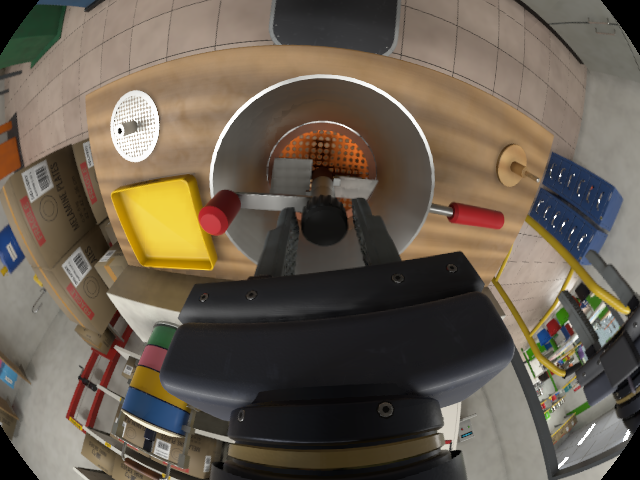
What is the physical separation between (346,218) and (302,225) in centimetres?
2.9

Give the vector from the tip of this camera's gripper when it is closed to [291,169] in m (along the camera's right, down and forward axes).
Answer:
(-0.032, -0.053, 0.056)

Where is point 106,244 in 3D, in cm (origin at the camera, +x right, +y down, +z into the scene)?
(-109.4, 2.3, 76.7)

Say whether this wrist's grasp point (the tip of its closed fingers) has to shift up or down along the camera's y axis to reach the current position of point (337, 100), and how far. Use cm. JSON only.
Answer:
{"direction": "up", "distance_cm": 9.8}

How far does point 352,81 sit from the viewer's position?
134 millimetres

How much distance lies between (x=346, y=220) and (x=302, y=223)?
0.096 ft

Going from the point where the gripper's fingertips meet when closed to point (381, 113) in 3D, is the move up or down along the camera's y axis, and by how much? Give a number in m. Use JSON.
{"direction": "up", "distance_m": 0.087}

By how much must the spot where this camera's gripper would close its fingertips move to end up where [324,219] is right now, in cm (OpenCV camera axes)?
(0.0, 0.6, -1.9)

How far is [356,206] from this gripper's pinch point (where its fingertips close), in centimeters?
2.8

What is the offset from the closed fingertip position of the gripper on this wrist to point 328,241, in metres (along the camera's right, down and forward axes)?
(0.003, 0.020, -0.009)

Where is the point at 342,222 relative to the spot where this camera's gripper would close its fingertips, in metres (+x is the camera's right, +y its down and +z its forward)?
(0.011, 0.007, -0.018)

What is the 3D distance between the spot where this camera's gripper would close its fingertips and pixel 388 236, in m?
0.06

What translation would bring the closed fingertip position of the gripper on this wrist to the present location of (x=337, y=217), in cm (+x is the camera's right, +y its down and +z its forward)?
(0.8, 0.4, -2.0)

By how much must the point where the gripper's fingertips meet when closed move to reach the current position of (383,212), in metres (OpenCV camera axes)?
(0.067, -0.011, 0.074)

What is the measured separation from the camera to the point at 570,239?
81.7 centimetres

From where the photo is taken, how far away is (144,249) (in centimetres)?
36.6

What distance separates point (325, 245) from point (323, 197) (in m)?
0.03

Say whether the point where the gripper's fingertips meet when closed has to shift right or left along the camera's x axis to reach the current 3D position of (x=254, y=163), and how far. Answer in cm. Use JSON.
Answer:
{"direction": "left", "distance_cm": 6.9}

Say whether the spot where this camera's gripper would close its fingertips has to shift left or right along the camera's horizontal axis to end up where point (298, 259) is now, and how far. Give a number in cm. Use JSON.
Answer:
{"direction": "left", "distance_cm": 2.8}

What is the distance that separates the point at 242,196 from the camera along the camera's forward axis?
0.17 meters
